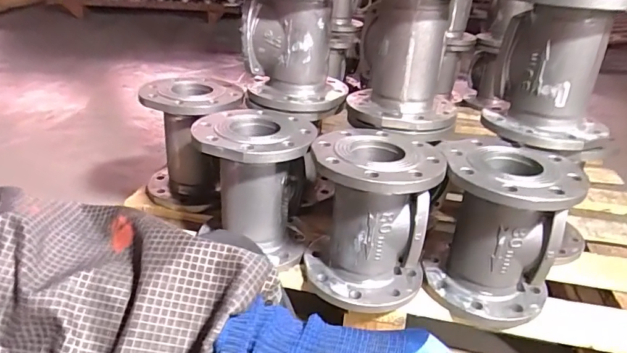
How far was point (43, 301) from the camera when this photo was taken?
0.206 meters

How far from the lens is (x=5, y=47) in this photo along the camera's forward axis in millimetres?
2399

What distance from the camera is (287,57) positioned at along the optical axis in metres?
0.797

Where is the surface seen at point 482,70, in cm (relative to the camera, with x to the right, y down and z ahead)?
(60.2, -37.8, 159.3)

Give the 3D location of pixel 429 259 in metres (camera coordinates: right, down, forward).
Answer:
(0.202, 0.144, 0.774)

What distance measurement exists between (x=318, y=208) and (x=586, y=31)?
558mm

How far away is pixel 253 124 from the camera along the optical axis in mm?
740

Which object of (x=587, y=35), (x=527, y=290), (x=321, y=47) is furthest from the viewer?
(x=321, y=47)

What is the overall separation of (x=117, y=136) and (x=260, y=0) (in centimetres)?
110.0

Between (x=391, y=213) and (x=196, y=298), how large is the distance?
465 millimetres

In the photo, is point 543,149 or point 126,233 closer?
point 126,233

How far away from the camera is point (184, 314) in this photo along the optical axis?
0.207 m

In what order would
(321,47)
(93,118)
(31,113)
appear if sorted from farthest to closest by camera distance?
(93,118), (31,113), (321,47)

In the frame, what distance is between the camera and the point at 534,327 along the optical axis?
67.1 cm

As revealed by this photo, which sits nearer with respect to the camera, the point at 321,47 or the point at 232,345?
the point at 232,345

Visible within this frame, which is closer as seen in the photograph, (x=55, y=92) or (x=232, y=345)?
(x=232, y=345)

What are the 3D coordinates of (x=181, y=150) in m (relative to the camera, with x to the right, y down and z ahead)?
(-0.254, -0.049, 0.855)

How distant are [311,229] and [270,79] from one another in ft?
0.956

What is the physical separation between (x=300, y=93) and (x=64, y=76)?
181.6 cm

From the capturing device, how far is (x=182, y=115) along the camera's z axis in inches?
32.10

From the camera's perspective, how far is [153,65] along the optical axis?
2.413 metres

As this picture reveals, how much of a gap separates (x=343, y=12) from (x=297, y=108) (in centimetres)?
88.2

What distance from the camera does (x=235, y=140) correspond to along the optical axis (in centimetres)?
66.3
